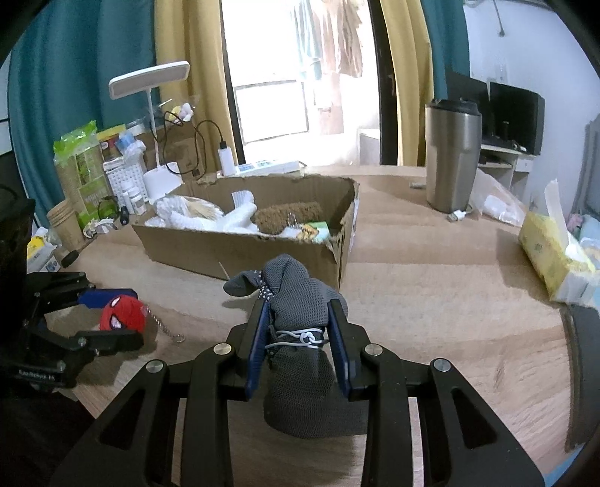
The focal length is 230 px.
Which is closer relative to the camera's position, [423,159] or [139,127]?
[139,127]

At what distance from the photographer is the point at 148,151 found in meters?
0.470

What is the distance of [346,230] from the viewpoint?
0.561 feet

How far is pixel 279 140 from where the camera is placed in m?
2.288

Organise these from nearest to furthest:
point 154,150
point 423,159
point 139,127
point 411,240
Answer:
point 411,240 → point 154,150 → point 139,127 → point 423,159

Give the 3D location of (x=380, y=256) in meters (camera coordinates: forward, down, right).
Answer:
(0.237, 0.013, 0.090)

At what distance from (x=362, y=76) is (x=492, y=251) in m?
1.588

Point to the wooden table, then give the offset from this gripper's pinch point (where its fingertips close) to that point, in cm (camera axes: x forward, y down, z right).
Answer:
(431, 285), offset (6.2, 0.2, 12.8)

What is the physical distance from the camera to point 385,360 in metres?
0.070

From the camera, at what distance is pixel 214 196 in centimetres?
32.3

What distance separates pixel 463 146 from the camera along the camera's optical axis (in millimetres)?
223

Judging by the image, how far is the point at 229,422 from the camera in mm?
117

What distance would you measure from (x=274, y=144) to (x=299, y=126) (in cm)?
34.6

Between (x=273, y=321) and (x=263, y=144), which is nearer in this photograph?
(x=273, y=321)

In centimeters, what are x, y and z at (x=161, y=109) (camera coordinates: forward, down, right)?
(45.3, -35.5, -35.6)

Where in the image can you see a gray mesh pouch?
(298, 337)

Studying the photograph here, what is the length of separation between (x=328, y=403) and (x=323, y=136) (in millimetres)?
2630

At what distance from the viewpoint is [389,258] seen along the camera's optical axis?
233mm

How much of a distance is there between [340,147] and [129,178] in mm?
2412
